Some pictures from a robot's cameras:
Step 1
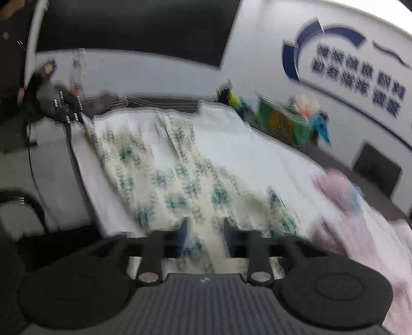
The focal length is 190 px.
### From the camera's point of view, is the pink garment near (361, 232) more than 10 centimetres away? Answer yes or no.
Yes.

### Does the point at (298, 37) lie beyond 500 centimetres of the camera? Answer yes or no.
No.

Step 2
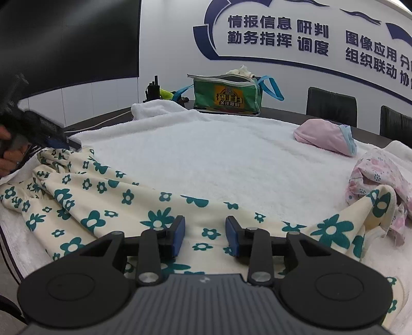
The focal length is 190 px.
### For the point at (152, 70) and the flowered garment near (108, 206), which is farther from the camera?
The point at (152, 70).

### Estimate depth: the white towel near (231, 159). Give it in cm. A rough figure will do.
33 centimetres.

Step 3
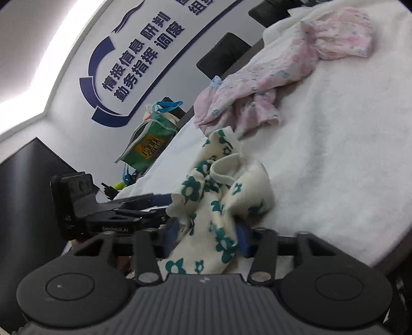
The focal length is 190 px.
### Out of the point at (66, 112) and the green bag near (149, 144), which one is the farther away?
The point at (66, 112).

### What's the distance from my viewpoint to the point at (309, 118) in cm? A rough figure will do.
18 centimetres.

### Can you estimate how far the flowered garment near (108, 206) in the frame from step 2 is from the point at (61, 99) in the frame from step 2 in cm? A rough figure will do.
211 centimetres.

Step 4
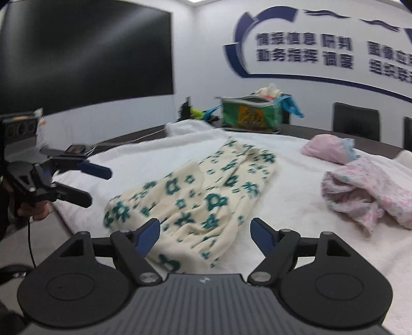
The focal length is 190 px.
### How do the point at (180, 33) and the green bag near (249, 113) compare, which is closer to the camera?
The green bag near (249, 113).

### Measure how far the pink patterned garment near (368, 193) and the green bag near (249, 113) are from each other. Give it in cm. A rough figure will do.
68 centimetres.

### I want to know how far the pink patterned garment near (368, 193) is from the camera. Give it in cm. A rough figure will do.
20 centimetres.

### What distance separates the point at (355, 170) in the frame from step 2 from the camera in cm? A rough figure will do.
18 centimetres.

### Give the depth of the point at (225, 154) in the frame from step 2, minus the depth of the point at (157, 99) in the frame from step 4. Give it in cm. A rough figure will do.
-217 centimetres.

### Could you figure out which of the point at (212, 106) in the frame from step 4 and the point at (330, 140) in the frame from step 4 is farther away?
The point at (212, 106) in the frame from step 4.

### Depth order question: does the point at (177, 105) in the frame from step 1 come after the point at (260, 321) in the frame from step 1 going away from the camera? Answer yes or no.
Yes.

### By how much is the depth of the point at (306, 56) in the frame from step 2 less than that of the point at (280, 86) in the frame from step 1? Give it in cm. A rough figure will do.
64 centimetres.

